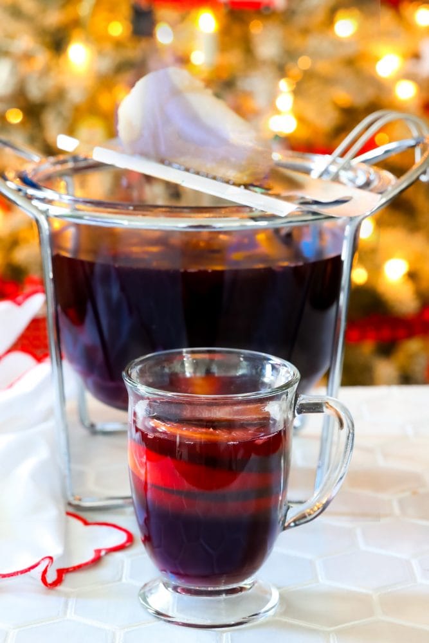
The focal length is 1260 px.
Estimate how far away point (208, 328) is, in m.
0.753
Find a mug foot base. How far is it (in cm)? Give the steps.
Location: (209, 604)
Endpoints: (141, 602), (276, 606)
Apparent size = √((276 - 141)² + (606 - 602)²) = 135 px
Real size ≈ 6.9 cm
Depth = focal length · real size / apparent size = 1260 · 6.9 / 135 = 64.4 cm
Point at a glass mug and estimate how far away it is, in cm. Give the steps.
Location: (218, 476)
Endpoints: (206, 626), (228, 348)
Apparent size = √((228 - 206)² + (626 - 348)²) = 279 px
Real size ≈ 14.0 cm
Depth = focal length · real size / apparent size = 1260 · 14.0 / 279 = 63.2 cm
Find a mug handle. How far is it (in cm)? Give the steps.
Location: (336, 459)
Endpoints: (311, 519), (337, 400)
Apparent size = √((337 - 311)² + (519 - 400)²) = 122 px
Real size ≈ 6.3 cm
Depth = focal length · real size / apparent size = 1260 · 6.3 / 122 = 65.1 cm
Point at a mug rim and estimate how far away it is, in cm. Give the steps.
Location: (207, 397)
Endpoints: (122, 376), (300, 376)
Apparent size = 300 - 122 = 178 px
Real size ≈ 8.8 cm
Depth = focal length · real size / apparent size = 1260 · 8.8 / 178 = 62.3 cm
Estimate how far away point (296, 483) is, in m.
0.823
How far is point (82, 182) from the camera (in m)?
0.866
